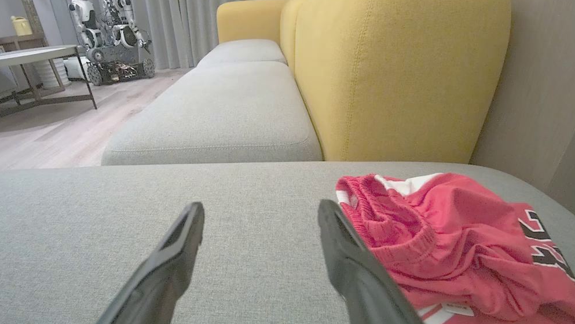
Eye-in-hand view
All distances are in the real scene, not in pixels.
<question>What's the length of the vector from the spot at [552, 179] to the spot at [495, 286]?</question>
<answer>401 millimetres</answer>
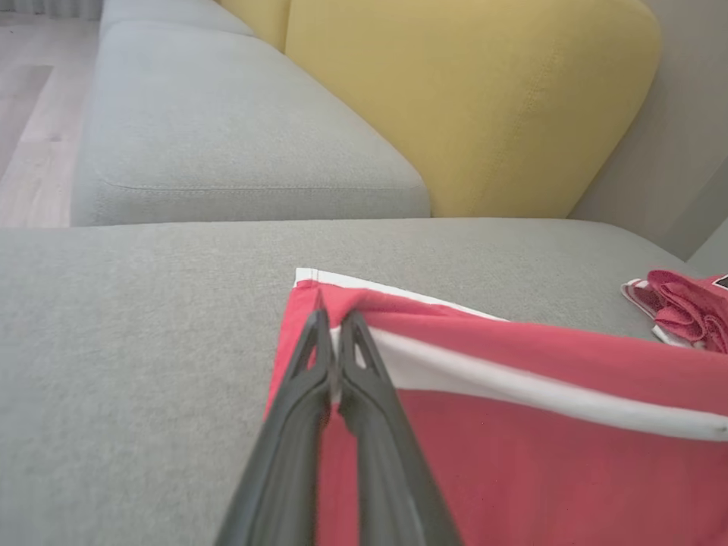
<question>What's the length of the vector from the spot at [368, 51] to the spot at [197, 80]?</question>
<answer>411 millimetres</answer>
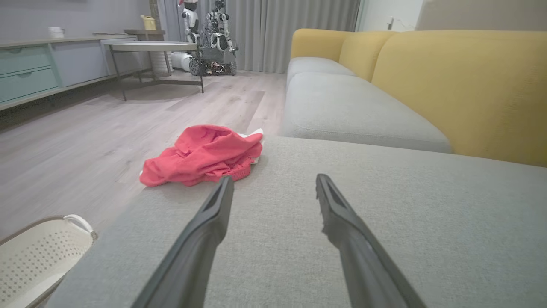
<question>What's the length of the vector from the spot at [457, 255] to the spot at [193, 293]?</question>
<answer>322 millimetres</answer>
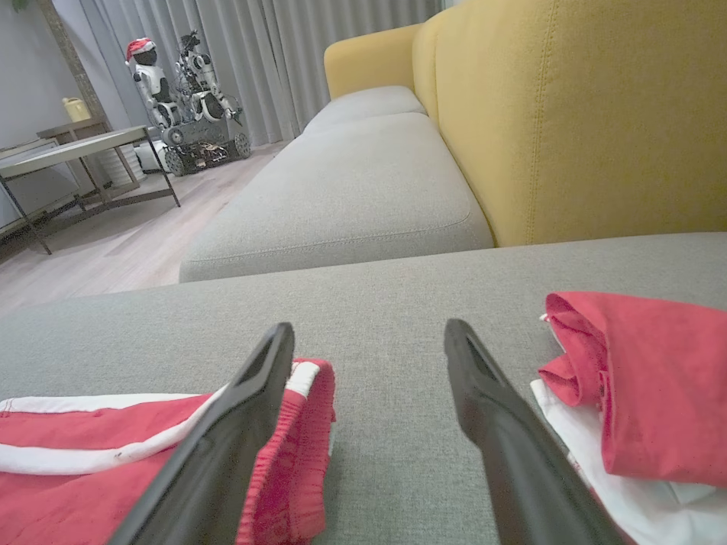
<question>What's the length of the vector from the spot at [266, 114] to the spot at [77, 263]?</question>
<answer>2393 millimetres</answer>
